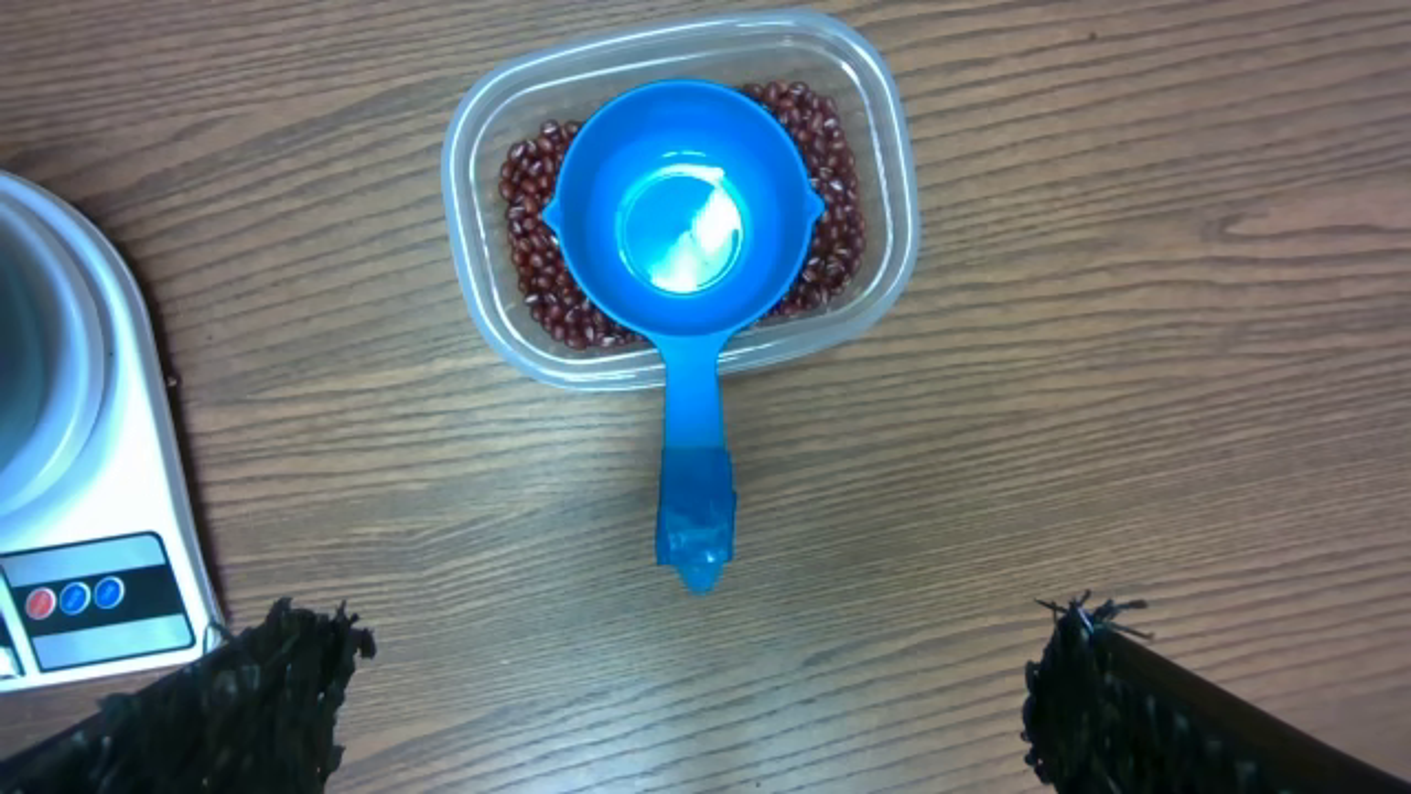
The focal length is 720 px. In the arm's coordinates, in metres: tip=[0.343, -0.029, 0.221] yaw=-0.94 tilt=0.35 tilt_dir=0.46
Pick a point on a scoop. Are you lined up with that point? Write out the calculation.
Scoop: at (684, 210)
Spot straight below the gripper: (674, 459)
Gap right in the image ≈ 0.005 m
Gap up in the image ≈ 0.089 m
Image right, in the arm's axes = (cos(yaw), sin(yaw)) = (cos(-0.94), sin(-0.94)) = (0.590, -0.808)
Image up, in the arm's axes = (-sin(yaw), cos(yaw)) = (0.808, 0.590)
Move = gap right × image right + gap up × image up = 0.005 × (0.590, -0.808) + 0.089 × (0.808, 0.590) = (0.075, 0.048) m
Target = tip + move = (0.343, -0.029) + (0.075, 0.048) = (0.418, 0.019) m
Length of the move = √(0.075² + 0.048²) = 0.089 m
Lined up (within 0.02 m)? 0.089 ≥ 0.02, so no
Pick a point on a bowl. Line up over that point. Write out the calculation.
Bowl: at (777, 45)
Spot straight below the gripper: (674, 459)
Gap right in the image ≈ 0.035 m
Gap up in the image ≈ 0.141 m
Image right, in the arm's axes = (cos(yaw), sin(yaw)) = (cos(-0.94), sin(-0.94)) = (0.590, -0.808)
Image up, in the arm's axes = (-sin(yaw), cos(yaw)) = (0.808, 0.590)
Move = gap right × image right + gap up × image up = 0.035 × (0.590, -0.808) + 0.141 × (0.808, 0.590) = (0.135, 0.055) m
Target = tip + move = (0.343, -0.029) + (0.135, 0.055) = (0.478, 0.026) m
Length of the move = √(0.135² + 0.055²) = 0.146 m
Lined up to begin with (within 0.02 m)? 0.146 ≥ 0.02, so no
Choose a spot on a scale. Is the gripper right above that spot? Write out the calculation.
Scale: at (111, 614)
Spot straight below the gripper: (674, 459)
Gap right in the image ≈ -0.238 m
Gap up in the image ≈ -0.077 m
Image right, in the arm's axes = (cos(yaw), sin(yaw)) = (cos(-0.94), sin(-0.94)) = (0.590, -0.808)
Image up, in the arm's axes = (-sin(yaw), cos(yaw)) = (0.808, 0.590)
Move = gap right × image right + gap up × image up = -0.238 × (0.590, -0.808) + (-0.077) × (0.808, 0.590) = (-0.203, 0.147) m
Target = tip + move = (0.343, -0.029) + (-0.203, 0.147) = (0.140, 0.118) m
Length of the move = √((-0.203)² + 0.147²) = 0.251 m
Lined up (within 0.02 m)? 0.251 ≥ 0.02, so no
